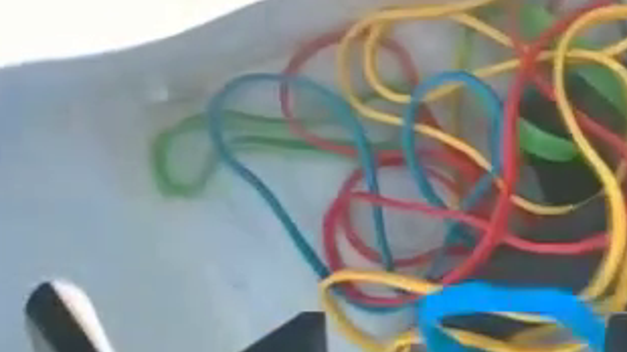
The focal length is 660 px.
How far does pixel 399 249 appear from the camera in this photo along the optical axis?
183mm

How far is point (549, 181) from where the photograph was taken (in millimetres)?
146

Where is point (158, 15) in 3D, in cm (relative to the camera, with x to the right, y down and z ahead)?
(-4.1, -4.4, 19.4)

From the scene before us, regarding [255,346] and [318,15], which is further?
[318,15]

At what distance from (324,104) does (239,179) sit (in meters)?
0.033

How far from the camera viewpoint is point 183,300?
0.612 feet

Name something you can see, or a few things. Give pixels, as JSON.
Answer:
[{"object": "blue rubber band", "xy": [512, 328]}]

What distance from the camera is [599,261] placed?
5.24 inches

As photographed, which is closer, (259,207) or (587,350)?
(587,350)

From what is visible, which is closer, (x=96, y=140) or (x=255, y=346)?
(x=255, y=346)

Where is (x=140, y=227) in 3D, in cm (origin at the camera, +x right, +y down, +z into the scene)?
(-4.4, 1.4, 17.9)

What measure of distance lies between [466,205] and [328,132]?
0.042m

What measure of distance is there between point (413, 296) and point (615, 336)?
84 mm

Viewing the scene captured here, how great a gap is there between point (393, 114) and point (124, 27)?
0.265 feet

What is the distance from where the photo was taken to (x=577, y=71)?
144mm

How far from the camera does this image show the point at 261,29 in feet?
0.487

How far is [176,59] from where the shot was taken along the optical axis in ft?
0.504

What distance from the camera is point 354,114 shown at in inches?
6.93
